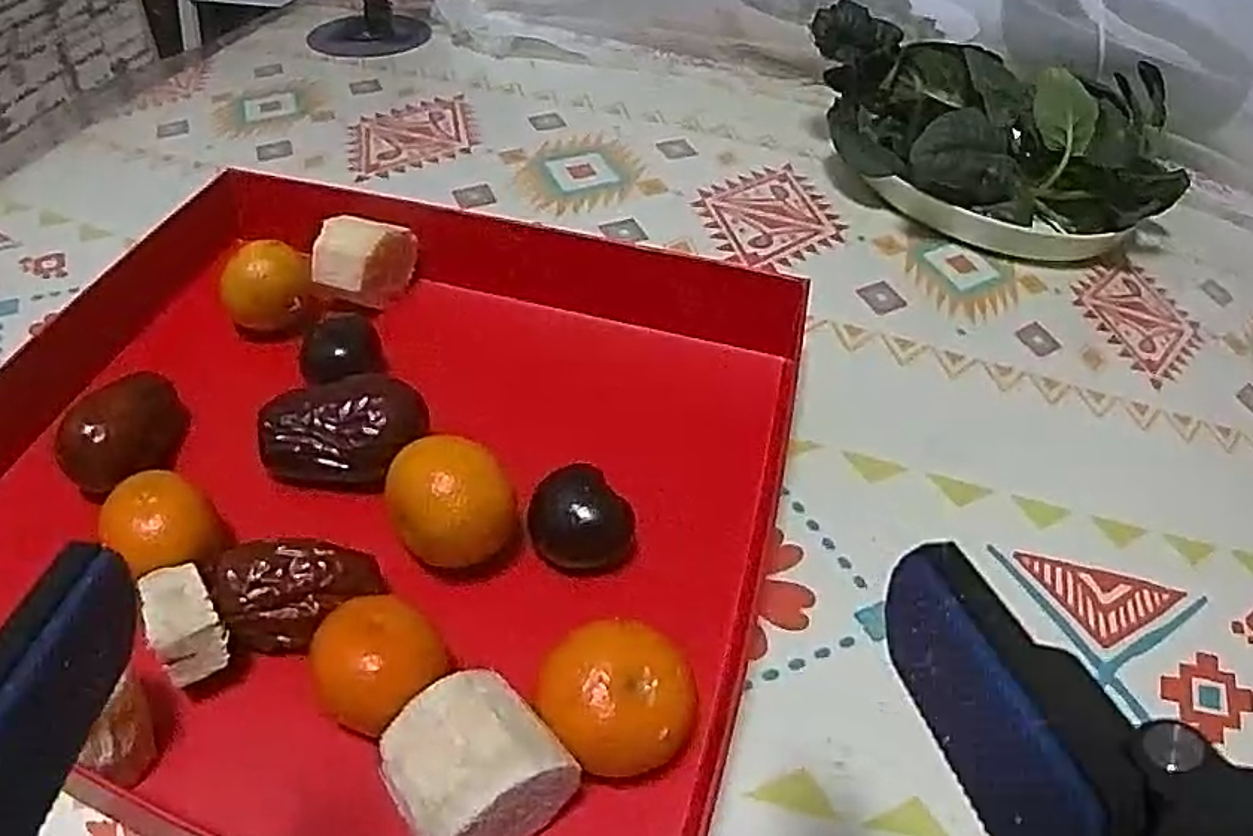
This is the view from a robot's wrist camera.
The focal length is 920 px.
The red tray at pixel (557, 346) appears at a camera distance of thirteen inches.
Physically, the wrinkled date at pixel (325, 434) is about two inches in length.
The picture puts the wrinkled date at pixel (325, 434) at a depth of ten inches.
